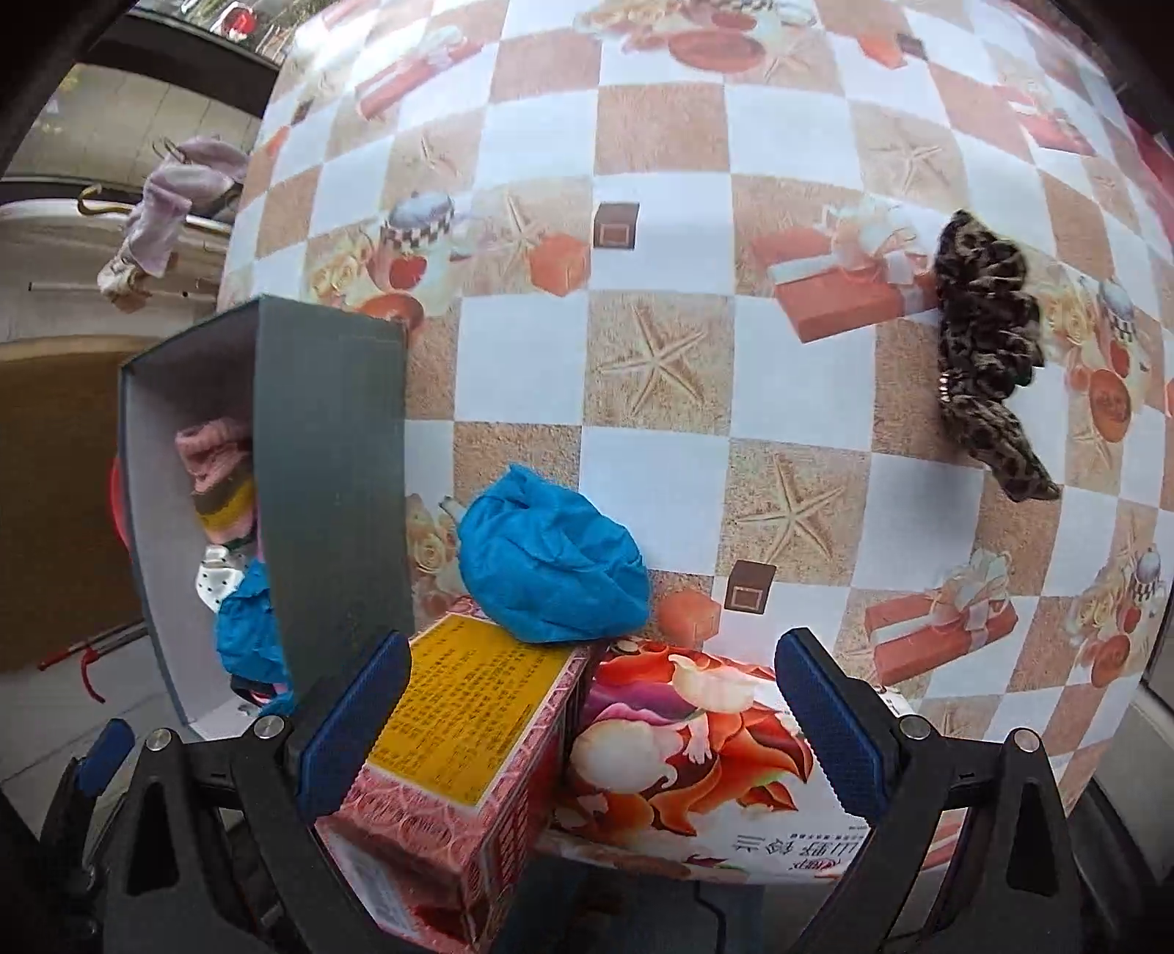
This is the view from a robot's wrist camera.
After a top-bottom mirror of this image, would the part of the leopard-print cloth at (x=972, y=379) sit in the right or left half?
A) left
B) right
=> B) right
Is a small rightward camera yaw a good way to centre the leopard-print cloth at (x=972, y=379)?
A) yes
B) no
=> A) yes
